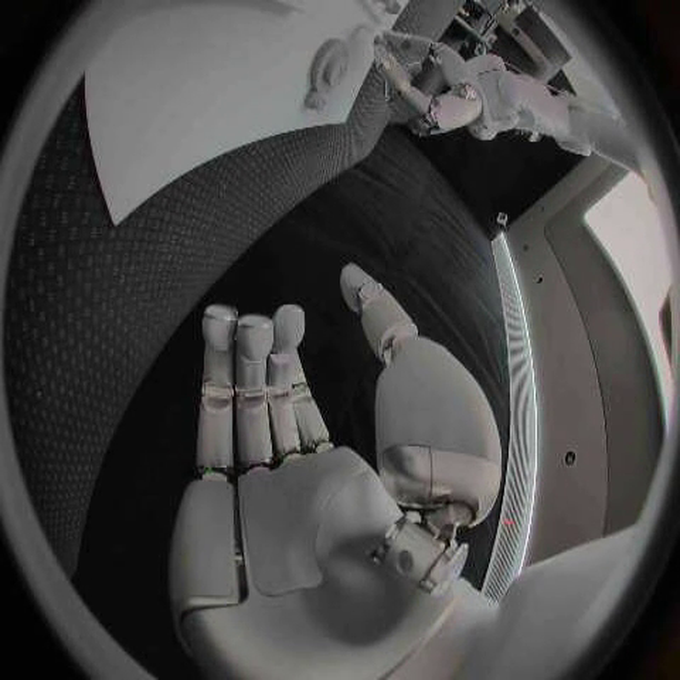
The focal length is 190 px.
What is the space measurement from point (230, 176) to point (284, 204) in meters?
0.161

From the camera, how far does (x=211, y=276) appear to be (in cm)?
23.5

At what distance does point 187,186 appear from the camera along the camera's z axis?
0.115m

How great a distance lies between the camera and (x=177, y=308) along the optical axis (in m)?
0.192

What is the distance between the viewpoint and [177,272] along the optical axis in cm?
16.3

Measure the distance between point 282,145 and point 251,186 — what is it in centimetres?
6.0

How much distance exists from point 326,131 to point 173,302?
318 mm

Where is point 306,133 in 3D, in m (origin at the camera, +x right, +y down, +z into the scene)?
(-0.044, -0.241, 0.217)

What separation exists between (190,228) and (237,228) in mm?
87

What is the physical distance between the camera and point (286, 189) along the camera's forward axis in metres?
0.281

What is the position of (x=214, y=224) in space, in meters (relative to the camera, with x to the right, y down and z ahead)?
(-0.143, -0.106, 0.181)

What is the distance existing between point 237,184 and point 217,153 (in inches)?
2.11

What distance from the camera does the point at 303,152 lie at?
24.6 centimetres

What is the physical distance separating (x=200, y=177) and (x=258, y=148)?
0.076 metres

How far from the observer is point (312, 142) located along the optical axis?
24.4 centimetres

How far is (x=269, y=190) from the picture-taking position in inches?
9.46

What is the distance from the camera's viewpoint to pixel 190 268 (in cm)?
18.1

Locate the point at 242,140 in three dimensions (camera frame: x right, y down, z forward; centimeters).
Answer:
(-9.3, -15.7, 13.7)
